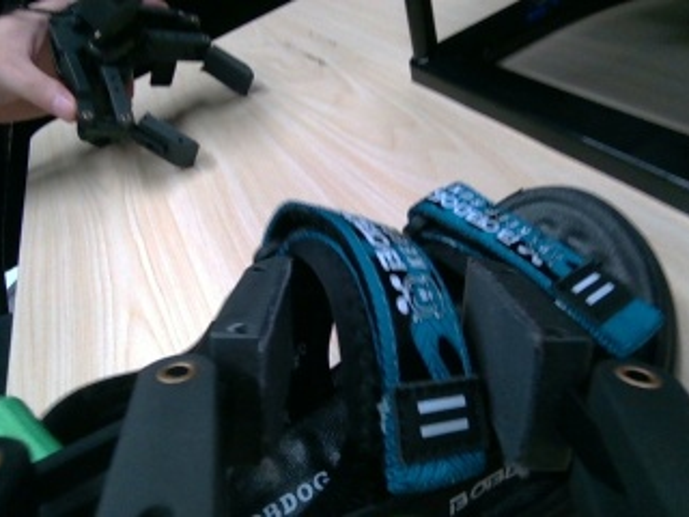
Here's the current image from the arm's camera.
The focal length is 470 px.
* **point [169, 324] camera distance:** 0.227 metres
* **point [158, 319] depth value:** 0.231 metres
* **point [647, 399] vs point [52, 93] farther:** point [52, 93]
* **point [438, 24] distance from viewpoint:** 0.366 metres
